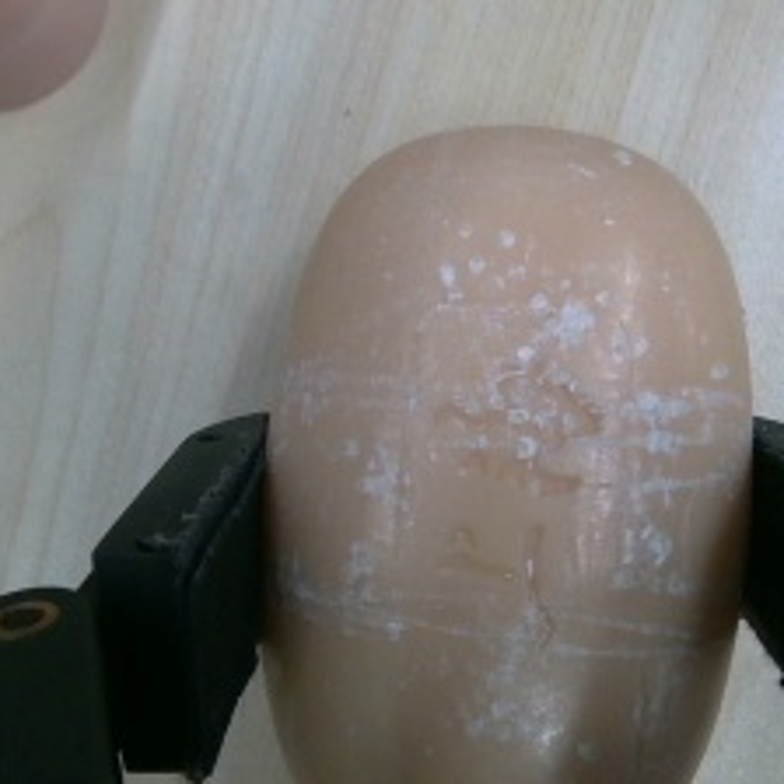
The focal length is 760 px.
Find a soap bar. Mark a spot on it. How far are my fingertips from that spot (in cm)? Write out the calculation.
Where the fingertips would meet: pixel (495, 470), depth ≈ 11.4 cm
Soap bar: pixel (509, 463), depth ≈ 7.4 cm
Forward = object depth − fingertip depth = 7.4 − 11.4 = -4.0 cm
Right of the fingertips ≈ -0.2 cm
Down from the fingertips ≈ -0.3 cm
Distance = √(forward² + right² + down²) = √((-4.0)² + (-0.2)² + (-0.3)²) = 4.0 cm
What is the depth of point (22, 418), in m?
0.128
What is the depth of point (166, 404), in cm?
12.8
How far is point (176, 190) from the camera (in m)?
0.128
